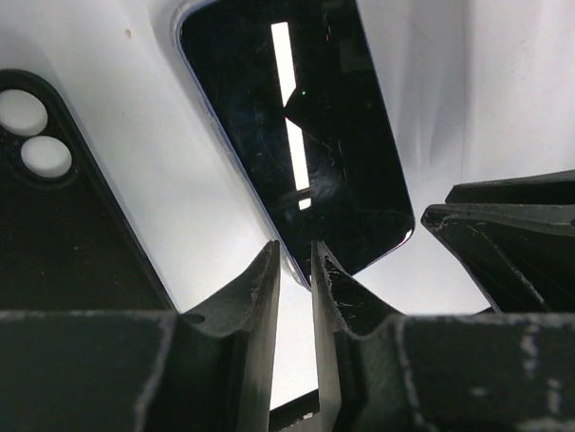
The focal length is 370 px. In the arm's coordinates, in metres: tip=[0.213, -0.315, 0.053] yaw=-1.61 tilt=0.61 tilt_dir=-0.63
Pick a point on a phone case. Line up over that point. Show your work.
Phone case: pixel (49, 233)
Going straight down, the gripper lands at: (269, 219)
Error right in the image ≈ -0.089 m
Error up in the image ≈ 0.007 m (measured parallel to the ground, though from here the point appears below the landing spot)
Image right, in the arm's axes = (cos(yaw), sin(yaw)) = (cos(-1.61), sin(-1.61)) = (-0.039, -0.999)
Image up, in the arm's axes = (-sin(yaw), cos(yaw)) = (0.999, -0.039)
Move = error right × image right + error up × image up = -0.089 × (-0.039, -0.999) + 0.007 × (0.999, -0.039) = (0.010, 0.089) m
Target = tip + move = (0.213, -0.315) + (0.010, 0.089) = (0.223, -0.226) m
Distance to move = √(0.010² + 0.089²) = 0.090 m
Already lined up (within 0.02 m)? 0.090 ≥ 0.02, so no
